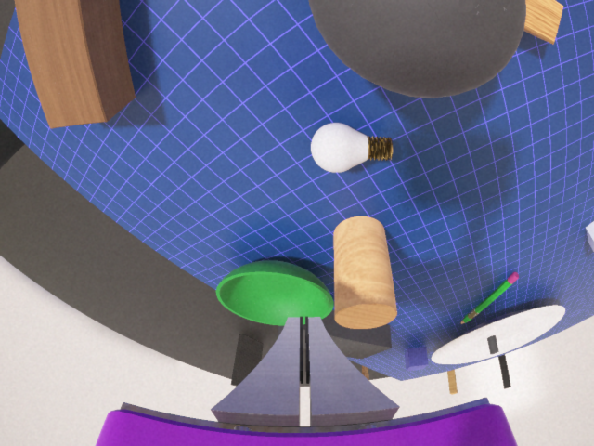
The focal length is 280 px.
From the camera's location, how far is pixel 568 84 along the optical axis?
0.09 metres

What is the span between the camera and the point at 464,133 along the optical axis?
0.12 metres

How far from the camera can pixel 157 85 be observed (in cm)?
11.7

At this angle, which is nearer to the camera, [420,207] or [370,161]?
[370,161]

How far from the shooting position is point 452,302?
0.26m

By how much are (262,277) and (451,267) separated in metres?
0.17

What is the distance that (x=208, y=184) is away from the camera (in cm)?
16.5

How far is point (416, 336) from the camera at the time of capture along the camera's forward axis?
0.34 m

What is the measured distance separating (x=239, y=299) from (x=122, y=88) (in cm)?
19.6

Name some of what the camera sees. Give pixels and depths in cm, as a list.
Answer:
- cylinder [362, 275]: 14.6 cm
- pencil [491, 297]: 24.4 cm
- block [535, 22]: 6.2 cm
- plate [504, 333]: 34.0 cm
- bulb [347, 148]: 11.6 cm
- bowl [274, 293]: 25.2 cm

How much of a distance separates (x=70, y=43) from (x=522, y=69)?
210 mm

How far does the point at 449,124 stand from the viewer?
0.401 feet

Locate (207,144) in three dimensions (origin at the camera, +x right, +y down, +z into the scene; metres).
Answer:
(-0.049, -0.043, 0.144)

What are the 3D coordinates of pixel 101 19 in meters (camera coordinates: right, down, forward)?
(-0.085, -0.088, 0.076)

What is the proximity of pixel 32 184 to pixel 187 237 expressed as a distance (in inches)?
78.50

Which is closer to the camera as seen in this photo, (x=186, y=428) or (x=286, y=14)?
(x=186, y=428)

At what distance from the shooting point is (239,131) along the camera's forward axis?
5.40 inches

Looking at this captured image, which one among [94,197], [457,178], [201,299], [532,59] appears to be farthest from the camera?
[201,299]
